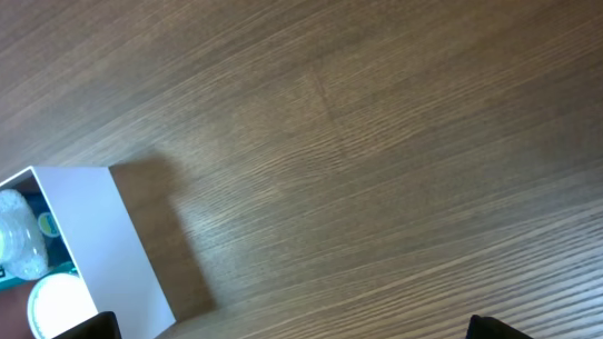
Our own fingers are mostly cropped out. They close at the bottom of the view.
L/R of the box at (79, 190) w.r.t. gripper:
Left.
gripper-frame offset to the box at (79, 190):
22.0 cm left, 6.7 cm down and 24.9 cm forward.
